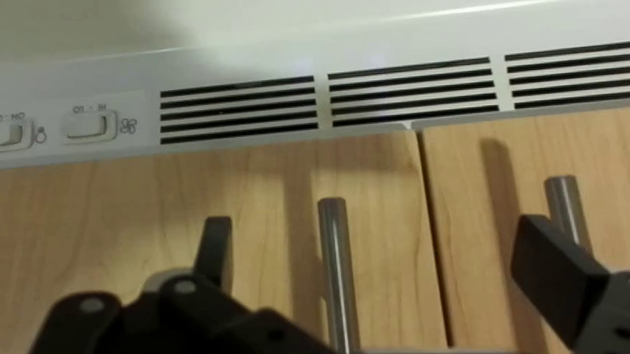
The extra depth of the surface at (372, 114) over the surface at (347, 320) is 62 mm.
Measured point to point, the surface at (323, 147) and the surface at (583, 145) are 118 mm apart.
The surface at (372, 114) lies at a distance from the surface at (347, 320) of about 106 mm.
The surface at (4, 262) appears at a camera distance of 239 mm.
